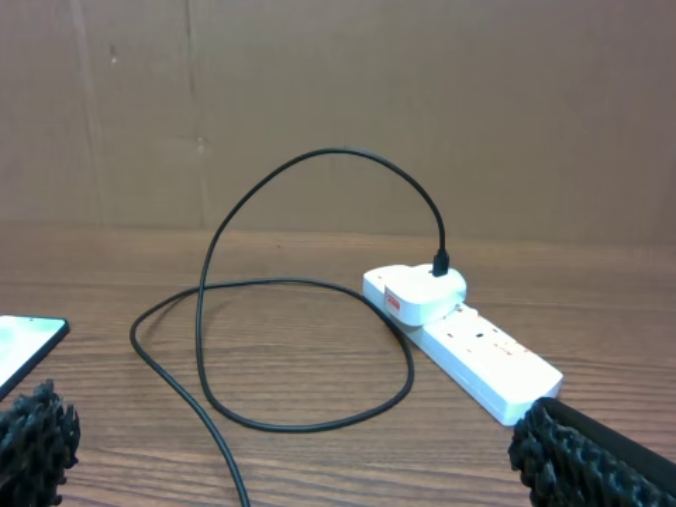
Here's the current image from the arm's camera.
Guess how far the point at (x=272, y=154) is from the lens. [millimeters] That's 593 mm.
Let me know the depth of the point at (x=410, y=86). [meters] It's about 0.558 m away.
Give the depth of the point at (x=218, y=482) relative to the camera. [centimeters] About 28.1 cm from the camera.
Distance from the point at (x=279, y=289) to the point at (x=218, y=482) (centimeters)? They're about 23.8 cm apart.
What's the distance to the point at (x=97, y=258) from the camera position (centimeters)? Somewhere near 54.3 cm.
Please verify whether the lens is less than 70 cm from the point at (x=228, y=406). Yes
